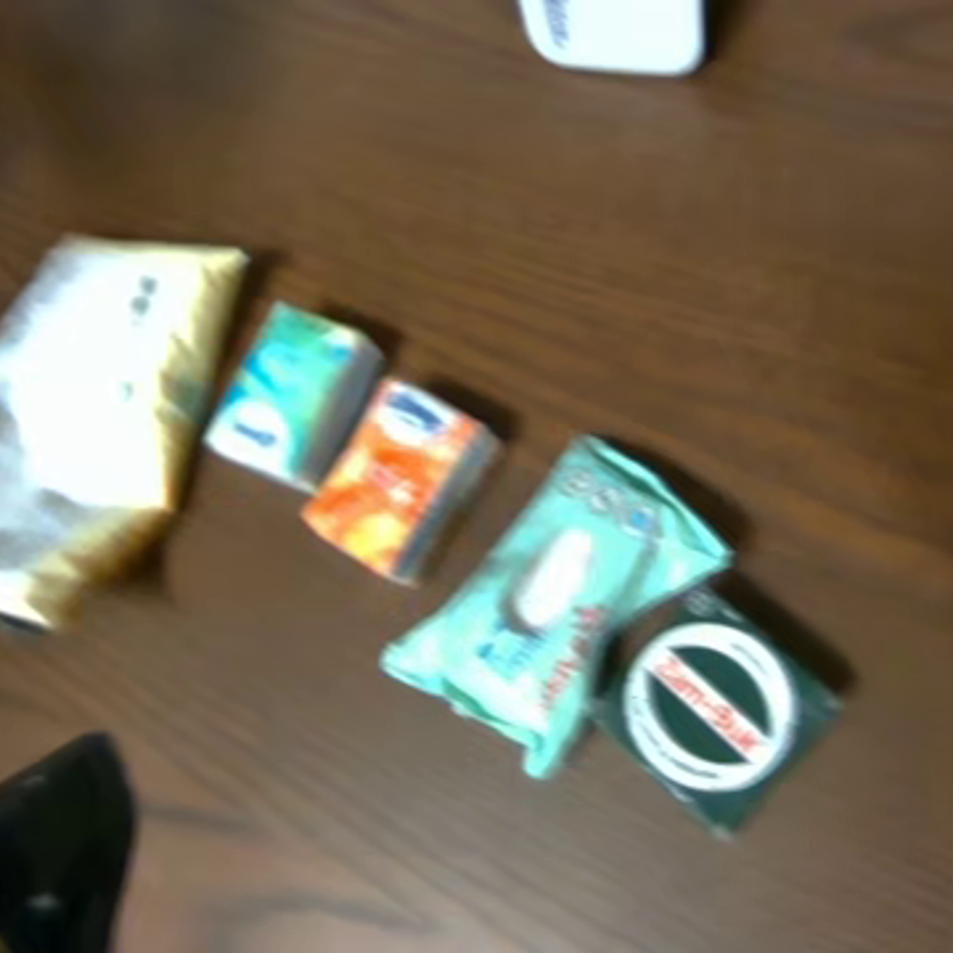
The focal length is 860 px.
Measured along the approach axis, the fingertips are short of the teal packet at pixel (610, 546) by 8 in.
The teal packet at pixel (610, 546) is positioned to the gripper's right.
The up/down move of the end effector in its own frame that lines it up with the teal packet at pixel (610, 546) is 3 in down.
